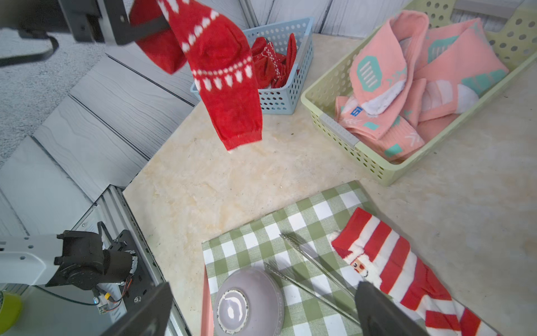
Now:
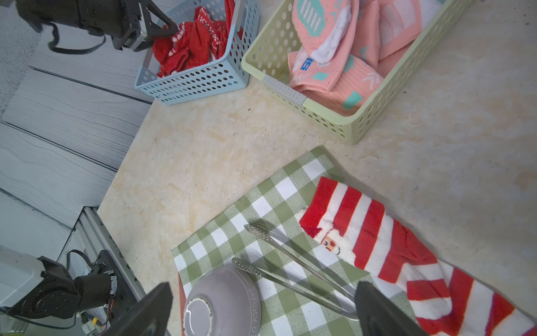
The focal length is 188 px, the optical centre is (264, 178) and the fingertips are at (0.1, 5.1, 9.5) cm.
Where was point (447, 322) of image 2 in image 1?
out of view
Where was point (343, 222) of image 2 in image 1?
[373, 250]
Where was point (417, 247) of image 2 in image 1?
[436, 283]
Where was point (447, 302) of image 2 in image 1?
[457, 334]
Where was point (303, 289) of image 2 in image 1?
[328, 302]
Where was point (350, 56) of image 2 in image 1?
[398, 116]
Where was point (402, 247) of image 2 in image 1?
[423, 281]
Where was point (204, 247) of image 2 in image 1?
[234, 247]
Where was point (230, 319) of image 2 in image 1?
[260, 315]
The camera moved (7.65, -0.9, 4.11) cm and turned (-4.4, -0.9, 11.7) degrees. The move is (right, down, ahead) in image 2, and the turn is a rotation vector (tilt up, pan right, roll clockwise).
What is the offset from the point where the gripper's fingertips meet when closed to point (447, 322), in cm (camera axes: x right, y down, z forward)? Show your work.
In image 1: out of view, so can't triangulate
Depth by eye ≈ 17.4 cm
Right of the camera ≈ 17.0 cm
Down from the camera ≈ 12.4 cm
From the fingertips = (right, down, depth) - fingertips = (17.0, 12.4, 17.4) - (0.1, 5.1, 9.5) = (16.9, 7.3, 7.9) cm
Would the fingertips close on that exact spot? no
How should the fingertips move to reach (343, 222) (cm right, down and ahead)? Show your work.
In image 1: (373, 250)
Lens distortion: small
Corrected for the turn = (373, 250) rotated by (4.4, 0.9, -11.7) degrees = (385, 211)
Shift in x = 385 - 343 = 42 px
Pixels from centre = 385 - 264 = 121 px
Depth = (focal length * move right - pixels from centre * move ahead) / shift = (188 * 7.65 - 121 * 4.11) / 42 = (1438.2 - 497.31) / 42 = 940.89 / 42 = 22.4 cm
Right of the camera ≈ 9.4 cm
Down from the camera ≈ 4.9 cm
From the fingertips = (right, down, depth) - fingertips = (9.4, 4.9, 22.4) - (0.1, 5.1, 9.5) = (9.3, -0.2, 12.9) cm
Would the fingertips close on that exact spot? no
